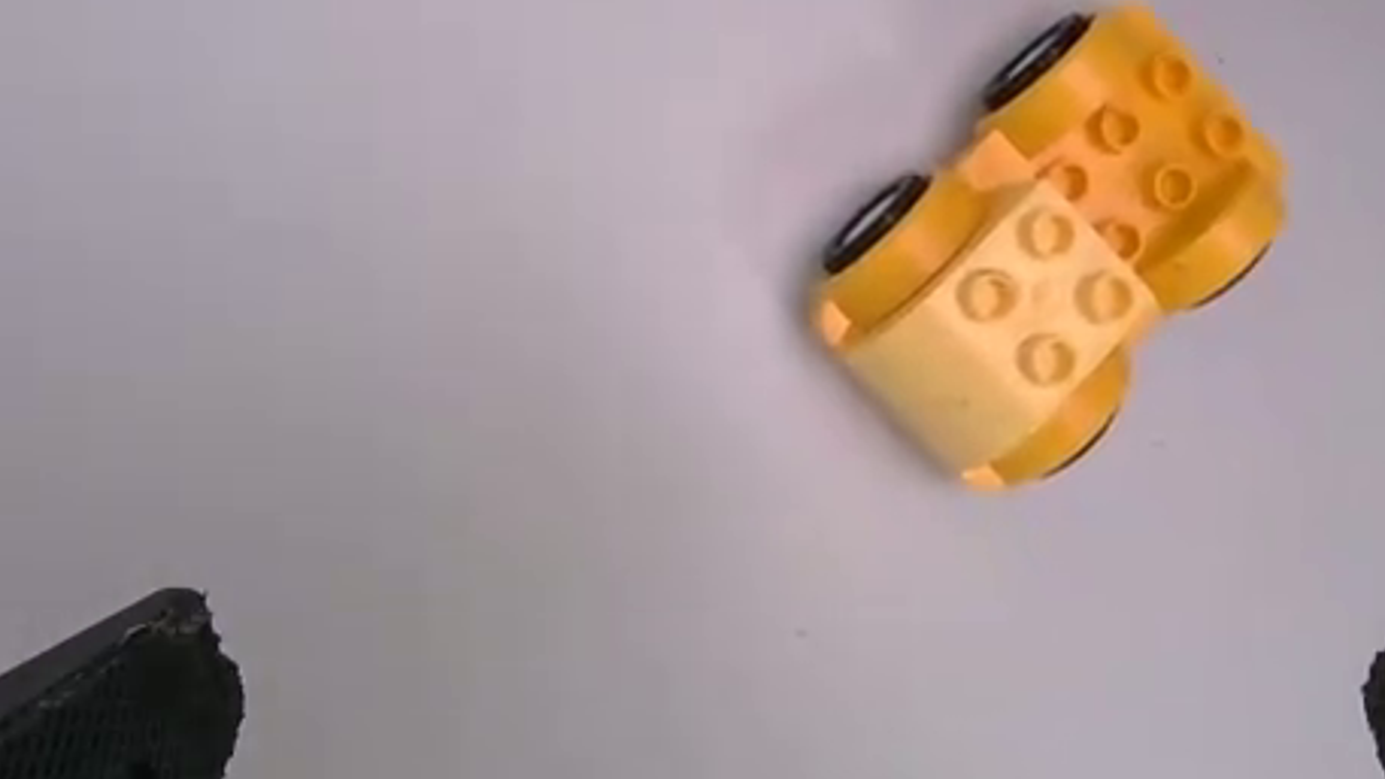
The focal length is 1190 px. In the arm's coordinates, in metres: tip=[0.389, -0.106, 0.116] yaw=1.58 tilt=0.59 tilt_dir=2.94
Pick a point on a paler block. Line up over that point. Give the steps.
Paler block: pixel (1007, 328)
Where the gripper would land: (701, 490)
Offset right in the picture ≈ 0.053 m
Offset up in the picture ≈ 0.031 m
Picture right, in the arm's axes = (cos(yaw), sin(yaw)) = (cos(1.58), sin(1.58)) = (-0.009, 1.000)
Picture up, in the arm's axes = (-sin(yaw), cos(yaw)) = (-1.000, -0.009)
Move = offset right × picture right + offset up × picture up = 0.053 × (-0.009, 1.000) + 0.031 × (-1.000, -0.009) = (-0.031, 0.053) m
New position = tip + move = (0.389, -0.106) + (-0.031, 0.053) = (0.358, -0.053) m
Distance to move = √((-0.031)² + 0.053²) = 0.061 m
Lined up to begin with (within 0.02 m)? 0.061 ≥ 0.02, so no
